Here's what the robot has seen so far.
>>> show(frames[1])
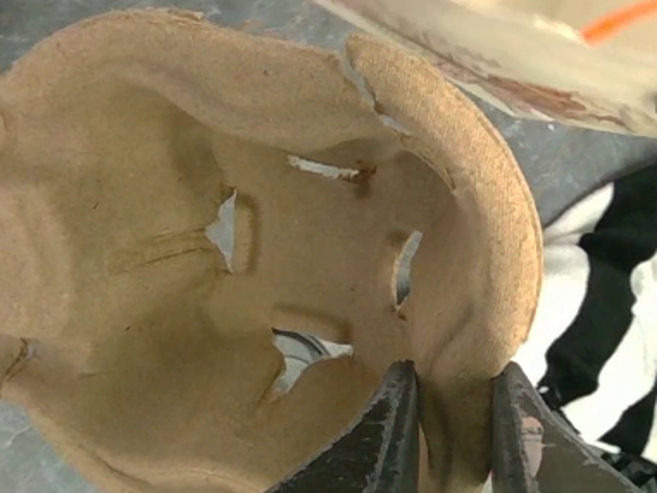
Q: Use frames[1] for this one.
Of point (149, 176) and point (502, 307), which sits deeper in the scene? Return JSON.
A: {"result": "point (149, 176)"}
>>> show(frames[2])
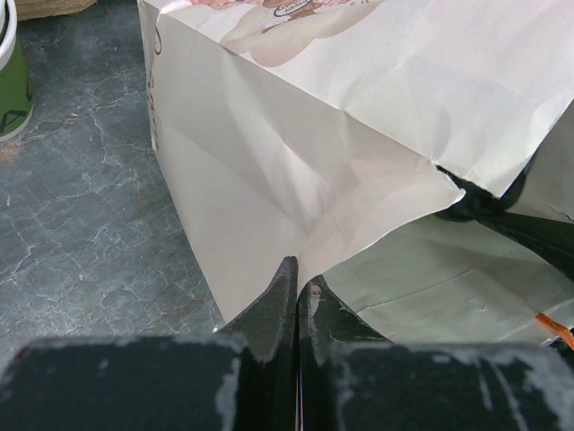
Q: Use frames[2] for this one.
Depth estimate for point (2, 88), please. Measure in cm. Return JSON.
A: {"result_cm": 22.0}
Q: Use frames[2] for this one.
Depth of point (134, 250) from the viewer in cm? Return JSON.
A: {"result_cm": 30.3}
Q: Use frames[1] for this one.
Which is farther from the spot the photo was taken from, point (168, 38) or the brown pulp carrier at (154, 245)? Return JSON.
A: {"result": "brown pulp carrier at (154, 245)"}
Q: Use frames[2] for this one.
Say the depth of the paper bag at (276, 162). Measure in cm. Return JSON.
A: {"result_cm": 14.8}
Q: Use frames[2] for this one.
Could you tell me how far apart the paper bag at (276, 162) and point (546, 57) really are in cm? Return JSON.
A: {"result_cm": 9.0}
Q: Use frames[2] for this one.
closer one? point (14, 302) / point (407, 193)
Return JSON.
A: {"result": "point (407, 193)"}
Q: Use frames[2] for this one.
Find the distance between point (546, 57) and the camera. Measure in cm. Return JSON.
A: {"result_cm": 9.7}
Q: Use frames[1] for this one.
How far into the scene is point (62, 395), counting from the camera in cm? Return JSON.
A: {"result_cm": 16.6}
